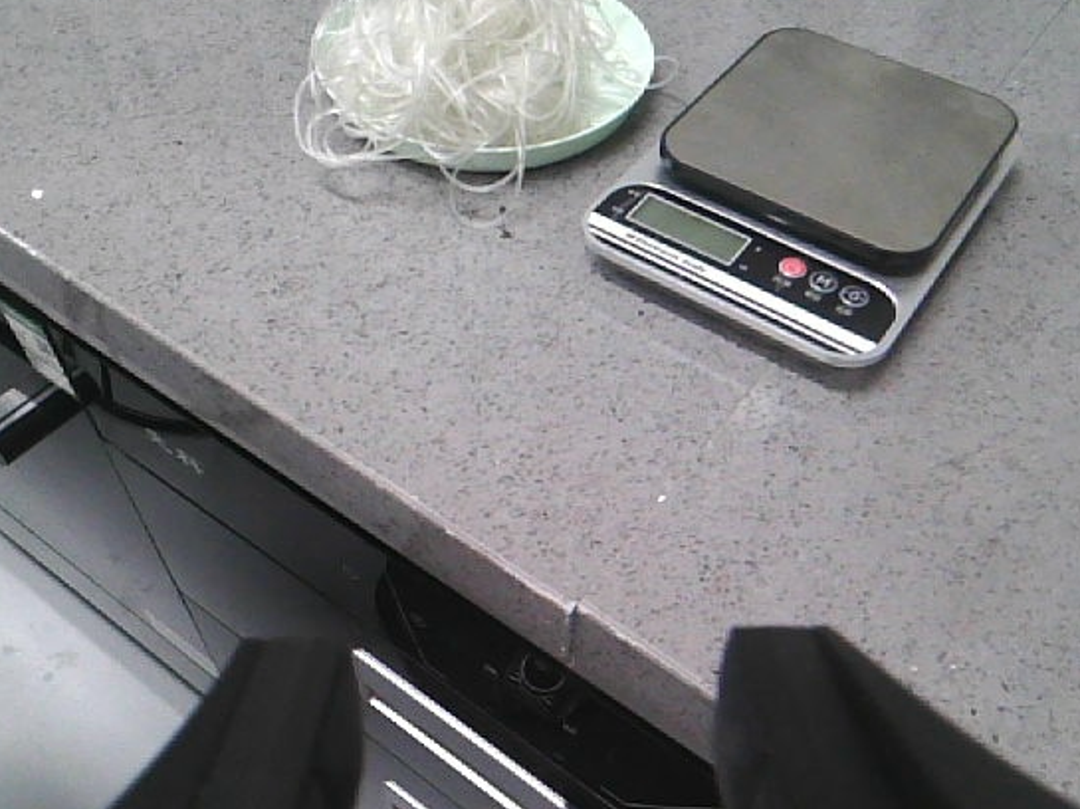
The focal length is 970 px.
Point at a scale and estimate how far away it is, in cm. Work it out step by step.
Position in the image: (819, 185)
Edges: (681, 115), (951, 258)
Apparent size = sqrt((951 - 681)^2 + (258 - 115)^2) = 306 px
Real size ≈ 14.1 cm
Depth = focal length * real size / apparent size = 970 * 14.1 / 306 = 44.7 cm
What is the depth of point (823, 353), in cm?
40.3
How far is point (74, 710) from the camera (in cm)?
121.4
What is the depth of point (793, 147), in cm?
46.1
